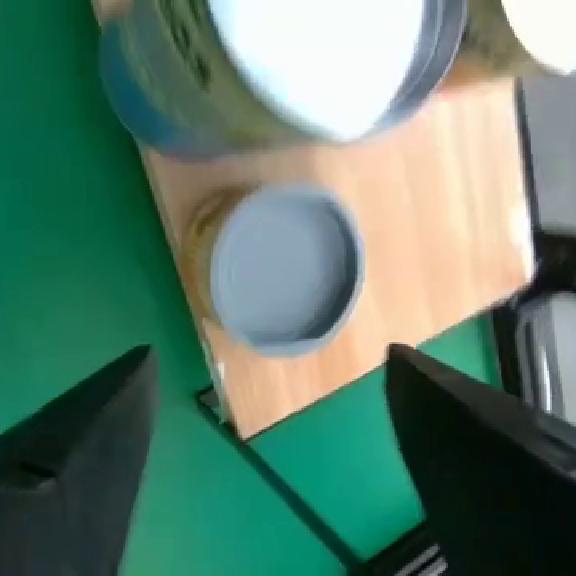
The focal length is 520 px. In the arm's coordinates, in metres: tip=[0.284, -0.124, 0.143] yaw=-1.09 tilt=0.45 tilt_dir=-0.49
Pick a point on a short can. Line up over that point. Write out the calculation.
Short can: at (284, 285)
Spot straight below the gripper: (143, 294)
Offset right in the picture ≈ 0.040 m
Offset up in the picture ≈ 0.010 m
Picture right, in the arm's axes = (cos(yaw), sin(yaw)) = (cos(-1.09), sin(-1.09)) = (0.462, -0.887)
Picture up, in the arm's axes = (-sin(yaw), cos(yaw)) = (0.887, 0.462)
Move = offset right × picture right + offset up × picture up = 0.040 × (0.462, -0.887) + 0.010 × (0.887, 0.462) = (0.027, -0.031) m
New position = tip + move = (0.284, -0.124) + (0.027, -0.031) = (0.311, -0.155) m
Distance to move = √(0.027² + (-0.031)²) = 0.041 m
Lined up to begin with (within 0.02 m)? 0.041 ≥ 0.02, so no
